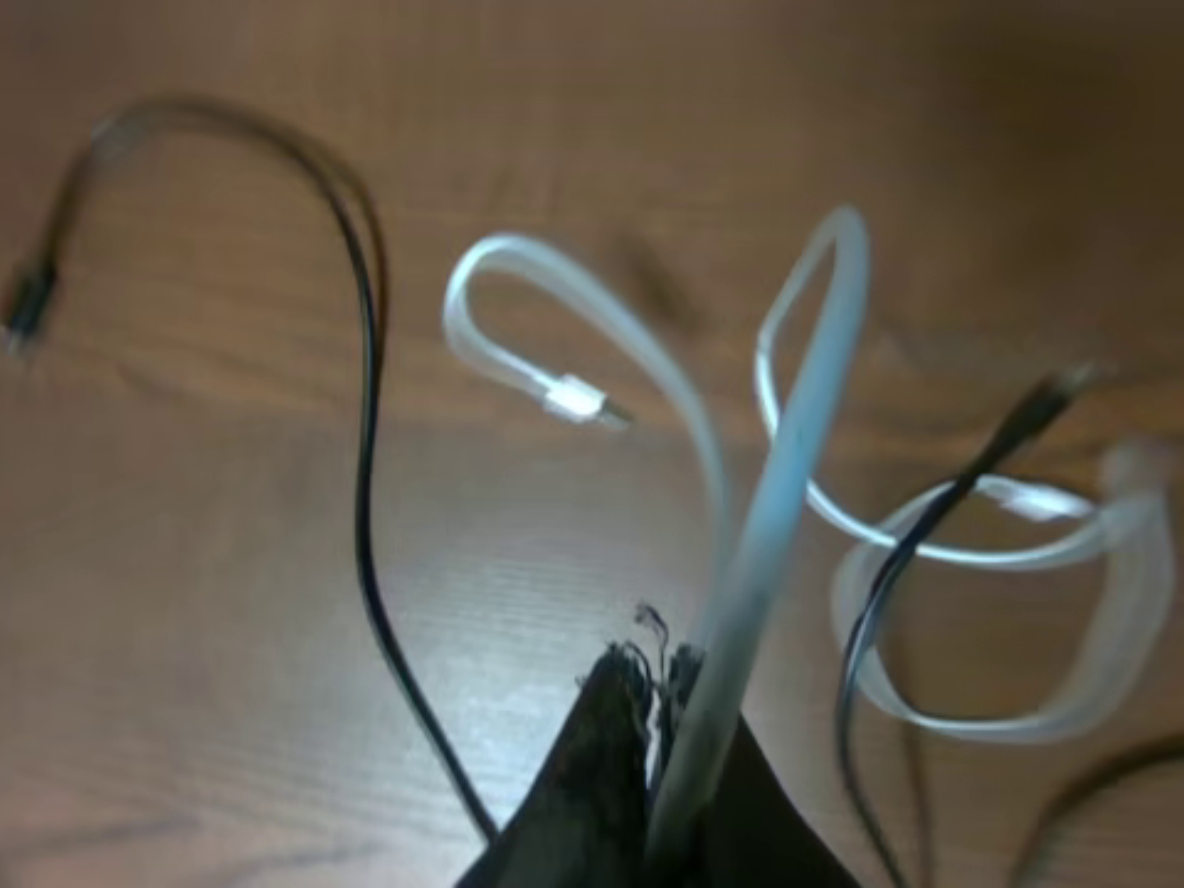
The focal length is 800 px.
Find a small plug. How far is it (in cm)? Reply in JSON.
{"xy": [38, 279], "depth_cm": 33.7}
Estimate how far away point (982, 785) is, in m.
0.302
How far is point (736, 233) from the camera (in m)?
0.302
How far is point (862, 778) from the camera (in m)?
0.307
